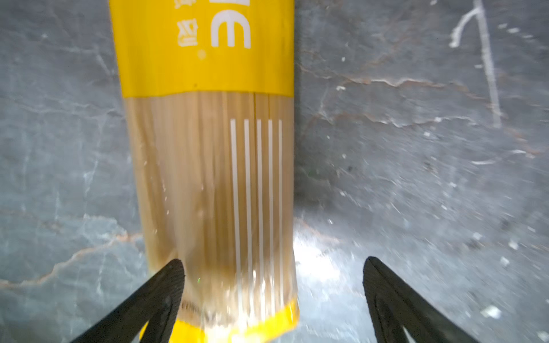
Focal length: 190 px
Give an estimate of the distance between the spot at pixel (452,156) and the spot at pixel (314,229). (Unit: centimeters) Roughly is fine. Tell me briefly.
10 centimetres
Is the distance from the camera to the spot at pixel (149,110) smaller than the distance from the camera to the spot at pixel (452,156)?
yes
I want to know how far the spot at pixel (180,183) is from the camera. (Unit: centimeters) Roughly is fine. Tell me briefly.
Maybe 8 centimetres.
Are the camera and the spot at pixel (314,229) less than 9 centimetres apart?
no
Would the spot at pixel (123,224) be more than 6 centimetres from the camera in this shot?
yes
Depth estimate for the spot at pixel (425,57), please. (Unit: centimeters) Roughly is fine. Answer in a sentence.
Its depth is about 11 centimetres.
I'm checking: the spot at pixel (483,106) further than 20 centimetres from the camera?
no
